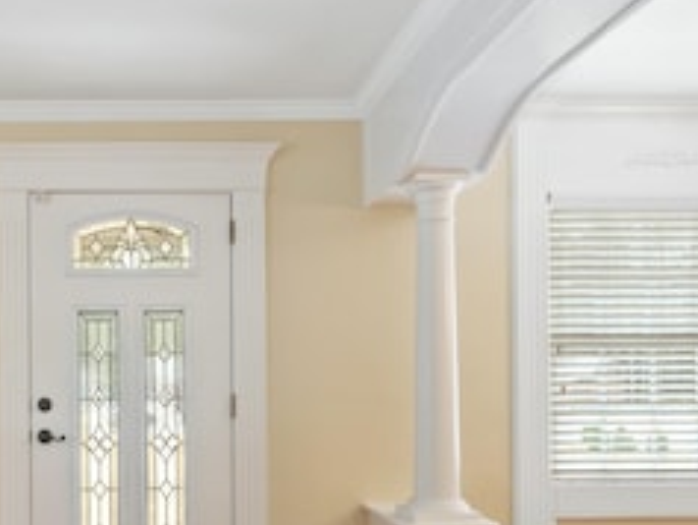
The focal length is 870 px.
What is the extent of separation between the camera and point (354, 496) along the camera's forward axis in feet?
13.8

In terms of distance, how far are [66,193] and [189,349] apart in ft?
3.16

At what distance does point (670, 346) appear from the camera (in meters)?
4.76

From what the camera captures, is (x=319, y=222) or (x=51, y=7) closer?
(x=51, y=7)

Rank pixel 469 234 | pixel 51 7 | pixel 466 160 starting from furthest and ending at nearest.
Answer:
1. pixel 469 234
2. pixel 466 160
3. pixel 51 7

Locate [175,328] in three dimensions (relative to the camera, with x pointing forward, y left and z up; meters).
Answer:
(4.14, 0.84, -0.31)

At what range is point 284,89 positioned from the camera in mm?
4220

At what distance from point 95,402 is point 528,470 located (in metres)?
2.11

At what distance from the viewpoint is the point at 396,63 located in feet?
12.8

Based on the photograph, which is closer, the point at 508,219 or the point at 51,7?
the point at 51,7

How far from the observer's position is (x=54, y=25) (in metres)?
3.29

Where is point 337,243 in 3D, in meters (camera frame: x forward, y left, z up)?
(4.39, 0.08, 0.08)

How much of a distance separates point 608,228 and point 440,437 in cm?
155

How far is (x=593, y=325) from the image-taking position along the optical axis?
15.4 feet

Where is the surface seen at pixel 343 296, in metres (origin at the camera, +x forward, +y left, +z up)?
(4.36, 0.05, -0.17)

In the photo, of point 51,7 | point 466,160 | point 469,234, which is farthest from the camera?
point 469,234

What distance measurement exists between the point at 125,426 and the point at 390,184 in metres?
1.64

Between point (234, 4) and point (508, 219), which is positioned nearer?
point (234, 4)

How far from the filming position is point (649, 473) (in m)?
4.63

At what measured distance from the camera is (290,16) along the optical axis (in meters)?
3.45

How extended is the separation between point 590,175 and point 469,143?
124cm

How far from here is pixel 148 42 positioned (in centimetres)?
353

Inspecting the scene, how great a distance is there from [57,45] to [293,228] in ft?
4.69
